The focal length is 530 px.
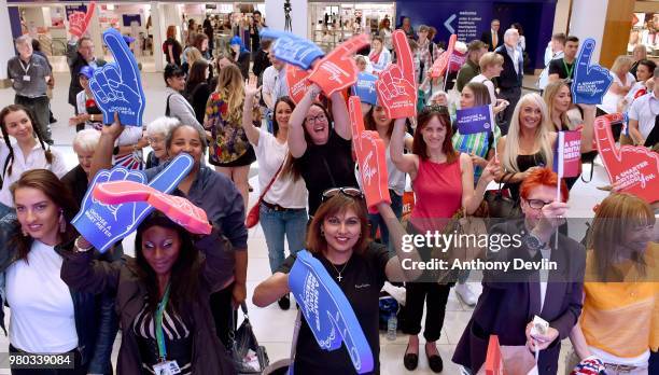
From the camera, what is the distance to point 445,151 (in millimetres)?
3037

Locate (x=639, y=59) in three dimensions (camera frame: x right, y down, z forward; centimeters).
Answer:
(460, -190, 787)

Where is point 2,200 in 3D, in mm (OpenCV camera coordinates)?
(-2027, 83, 3283)

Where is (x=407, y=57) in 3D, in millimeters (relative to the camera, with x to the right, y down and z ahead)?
(415, -690, 2814)

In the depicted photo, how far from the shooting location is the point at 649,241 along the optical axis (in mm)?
2191

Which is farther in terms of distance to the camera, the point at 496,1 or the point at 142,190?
the point at 496,1

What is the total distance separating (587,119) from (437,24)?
43.2 ft

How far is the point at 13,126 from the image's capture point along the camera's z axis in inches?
127

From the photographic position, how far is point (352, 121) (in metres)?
2.49

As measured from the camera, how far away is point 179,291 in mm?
1903

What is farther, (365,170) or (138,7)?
(138,7)

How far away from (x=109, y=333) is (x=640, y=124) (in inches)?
203

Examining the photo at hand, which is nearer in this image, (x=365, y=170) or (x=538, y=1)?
(x=365, y=170)

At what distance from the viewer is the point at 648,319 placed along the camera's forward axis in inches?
84.6

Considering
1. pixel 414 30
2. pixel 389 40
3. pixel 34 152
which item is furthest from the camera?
pixel 414 30

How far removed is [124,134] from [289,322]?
5.86ft

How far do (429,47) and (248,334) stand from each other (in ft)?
34.0

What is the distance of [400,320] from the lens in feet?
11.8

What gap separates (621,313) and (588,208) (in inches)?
158

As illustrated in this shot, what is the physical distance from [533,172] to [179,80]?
3.78 meters

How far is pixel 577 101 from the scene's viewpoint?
11.6ft

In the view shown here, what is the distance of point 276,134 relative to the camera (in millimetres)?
3627

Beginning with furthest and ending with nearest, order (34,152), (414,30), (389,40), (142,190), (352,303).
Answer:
(414,30), (389,40), (34,152), (352,303), (142,190)
